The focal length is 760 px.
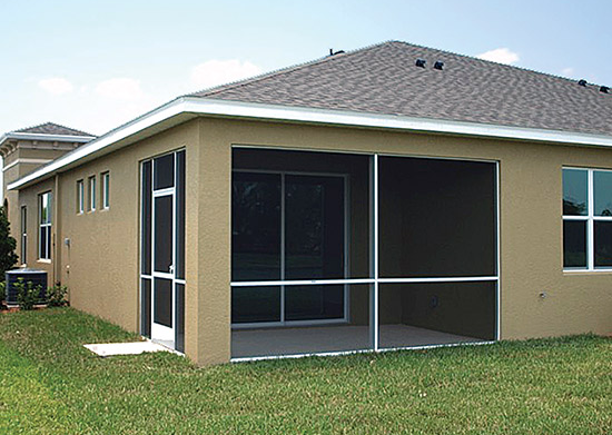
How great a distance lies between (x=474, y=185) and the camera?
35.5 feet

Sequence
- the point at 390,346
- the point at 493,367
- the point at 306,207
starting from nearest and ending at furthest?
1. the point at 493,367
2. the point at 390,346
3. the point at 306,207

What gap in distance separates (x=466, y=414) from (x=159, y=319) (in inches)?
206

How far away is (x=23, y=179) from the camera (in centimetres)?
1917

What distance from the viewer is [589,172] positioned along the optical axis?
1090 cm

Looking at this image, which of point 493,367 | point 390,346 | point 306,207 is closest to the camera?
point 493,367

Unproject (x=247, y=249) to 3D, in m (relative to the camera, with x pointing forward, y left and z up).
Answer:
(11.94, 0.91, -0.50)

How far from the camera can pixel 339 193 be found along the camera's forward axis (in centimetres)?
1257

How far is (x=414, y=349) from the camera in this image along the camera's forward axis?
9.35 m

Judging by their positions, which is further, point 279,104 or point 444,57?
point 444,57

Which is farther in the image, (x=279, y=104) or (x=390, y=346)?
(x=390, y=346)

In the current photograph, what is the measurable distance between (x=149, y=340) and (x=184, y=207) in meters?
2.01

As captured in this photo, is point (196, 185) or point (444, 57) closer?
point (196, 185)

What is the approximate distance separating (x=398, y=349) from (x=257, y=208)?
12.4 feet

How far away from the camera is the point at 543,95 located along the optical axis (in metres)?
12.4

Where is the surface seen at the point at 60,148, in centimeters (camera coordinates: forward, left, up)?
(2209, 708, 199)

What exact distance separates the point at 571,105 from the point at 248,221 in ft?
18.0

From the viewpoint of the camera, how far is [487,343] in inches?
391

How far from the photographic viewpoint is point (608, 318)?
11044 millimetres

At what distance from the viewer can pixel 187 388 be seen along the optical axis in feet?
23.0

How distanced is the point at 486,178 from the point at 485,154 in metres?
0.66

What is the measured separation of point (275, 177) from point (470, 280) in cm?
369

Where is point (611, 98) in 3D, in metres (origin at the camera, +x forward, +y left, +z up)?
(13.74, -5.50, 2.15)
